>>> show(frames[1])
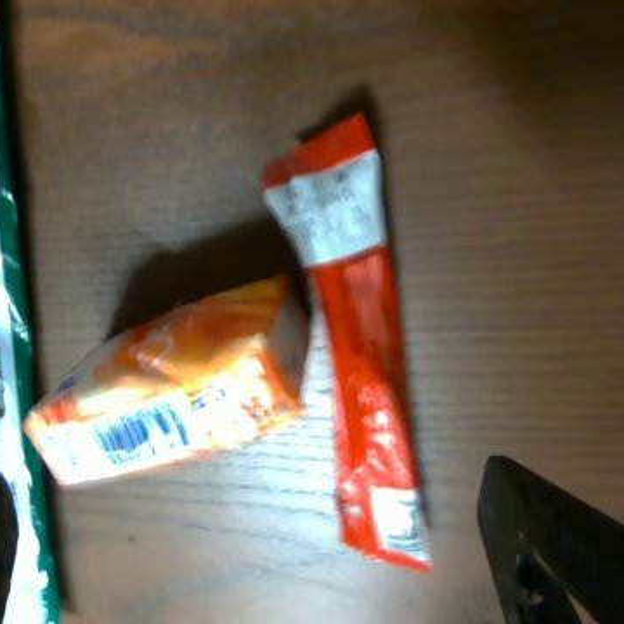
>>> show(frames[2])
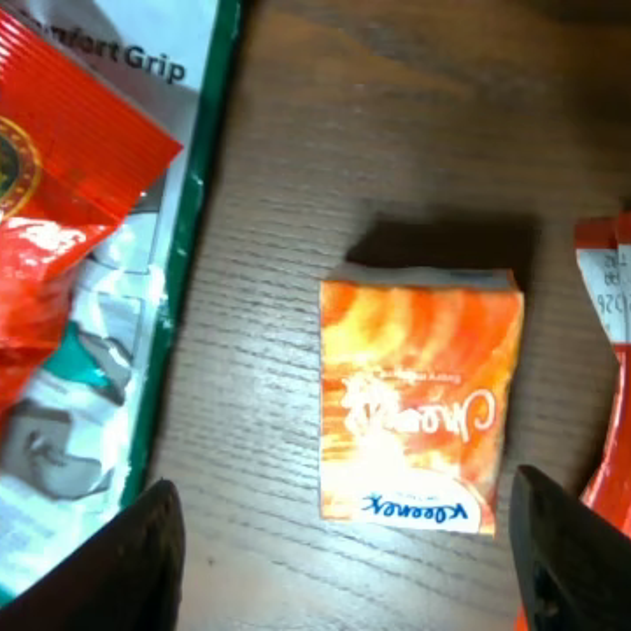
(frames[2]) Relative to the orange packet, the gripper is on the left.
